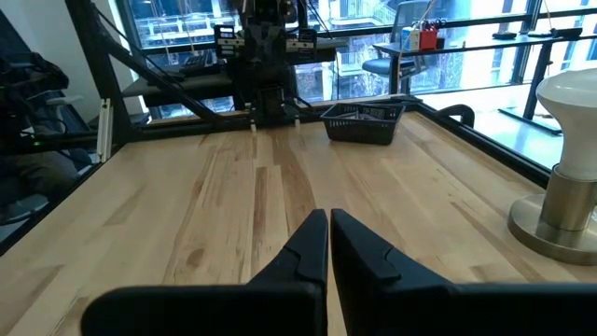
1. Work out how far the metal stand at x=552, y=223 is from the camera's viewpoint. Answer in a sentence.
From where the picture was taken, the metal stand at x=552, y=223 is about 12.8in away.
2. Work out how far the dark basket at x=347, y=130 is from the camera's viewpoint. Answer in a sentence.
From where the picture was taken, the dark basket at x=347, y=130 is about 24.2in away.
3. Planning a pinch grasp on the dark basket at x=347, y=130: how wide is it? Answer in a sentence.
In reality, the dark basket at x=347, y=130 is 5.7in wide.
